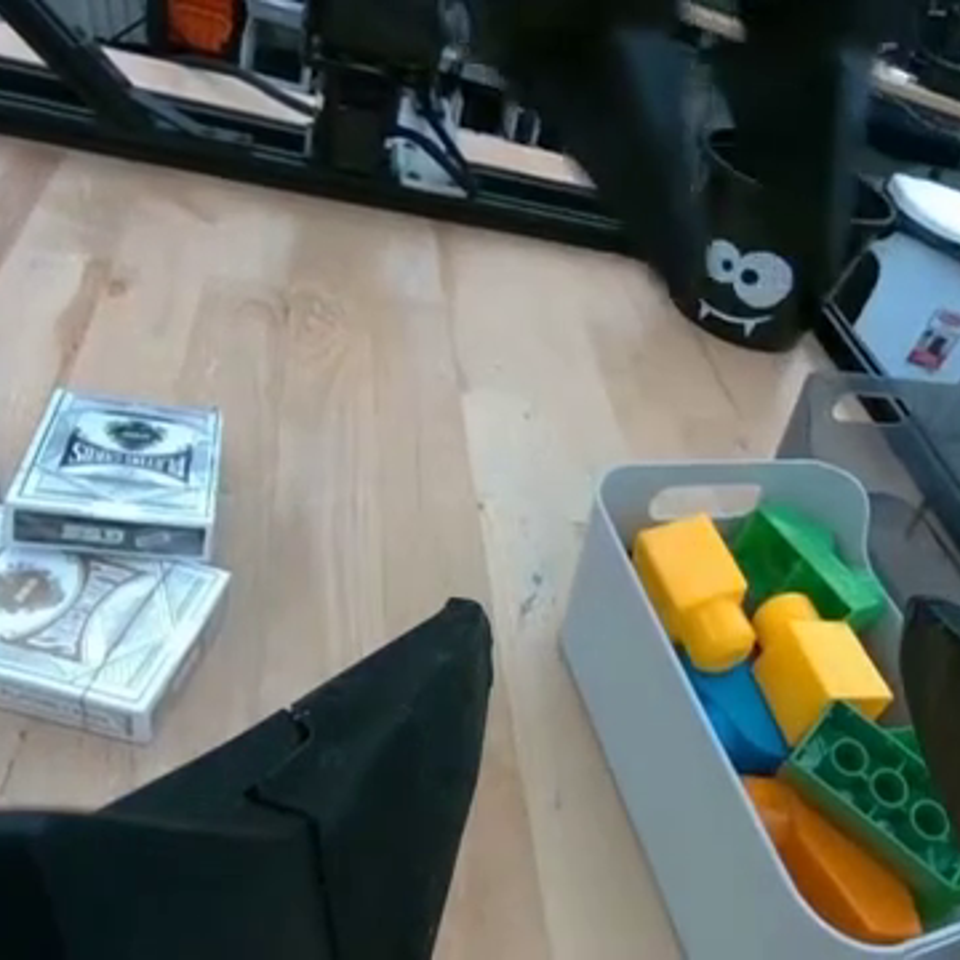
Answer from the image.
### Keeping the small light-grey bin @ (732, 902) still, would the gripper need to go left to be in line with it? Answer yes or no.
no

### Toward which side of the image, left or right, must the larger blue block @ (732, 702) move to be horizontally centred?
left

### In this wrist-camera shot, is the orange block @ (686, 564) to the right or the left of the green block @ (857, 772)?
left

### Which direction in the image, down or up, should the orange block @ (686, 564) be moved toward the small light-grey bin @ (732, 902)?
down

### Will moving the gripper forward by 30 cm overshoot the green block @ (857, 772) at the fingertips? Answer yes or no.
yes

